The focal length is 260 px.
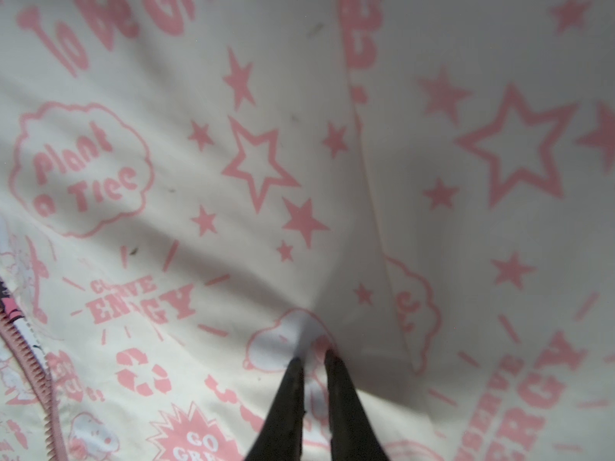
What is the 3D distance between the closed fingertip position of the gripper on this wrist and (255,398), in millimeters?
37

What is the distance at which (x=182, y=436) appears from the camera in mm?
140

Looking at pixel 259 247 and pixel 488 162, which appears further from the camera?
pixel 259 247

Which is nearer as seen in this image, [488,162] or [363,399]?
[488,162]

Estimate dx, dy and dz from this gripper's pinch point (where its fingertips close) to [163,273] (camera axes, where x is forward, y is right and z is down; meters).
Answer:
(0.000, -0.057, -0.035)

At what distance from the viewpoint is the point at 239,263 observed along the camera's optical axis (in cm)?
8.9

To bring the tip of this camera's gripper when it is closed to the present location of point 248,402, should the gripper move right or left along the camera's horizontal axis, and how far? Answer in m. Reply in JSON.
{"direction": "left", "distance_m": 0.031}

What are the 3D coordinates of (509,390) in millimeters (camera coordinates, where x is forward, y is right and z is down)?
(81, 66, 49)

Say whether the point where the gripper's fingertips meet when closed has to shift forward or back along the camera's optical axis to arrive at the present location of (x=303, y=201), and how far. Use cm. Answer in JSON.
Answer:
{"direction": "back", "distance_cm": 1.9}

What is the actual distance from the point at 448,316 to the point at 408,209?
0.036 metres

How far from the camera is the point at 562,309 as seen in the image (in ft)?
0.222

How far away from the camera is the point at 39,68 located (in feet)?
0.253

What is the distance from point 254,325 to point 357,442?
0.163 ft

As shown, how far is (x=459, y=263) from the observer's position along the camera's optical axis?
0.238 feet

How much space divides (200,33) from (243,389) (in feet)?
0.388

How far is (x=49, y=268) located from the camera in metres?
0.114

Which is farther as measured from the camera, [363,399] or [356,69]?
[363,399]

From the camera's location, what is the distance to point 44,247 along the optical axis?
0.110 metres

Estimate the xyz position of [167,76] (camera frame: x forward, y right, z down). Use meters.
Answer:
(0.069, -0.036, -0.037)

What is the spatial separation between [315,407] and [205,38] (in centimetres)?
11.9

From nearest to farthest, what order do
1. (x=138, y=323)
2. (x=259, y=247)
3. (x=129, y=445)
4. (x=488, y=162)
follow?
(x=488, y=162) < (x=259, y=247) < (x=138, y=323) < (x=129, y=445)

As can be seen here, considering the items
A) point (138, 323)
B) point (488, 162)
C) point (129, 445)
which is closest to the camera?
point (488, 162)

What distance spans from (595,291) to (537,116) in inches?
1.81

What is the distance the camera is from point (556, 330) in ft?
0.230

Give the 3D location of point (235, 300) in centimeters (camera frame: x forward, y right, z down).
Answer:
(9.5, -2.6, 2.4)

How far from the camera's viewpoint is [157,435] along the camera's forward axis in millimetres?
146
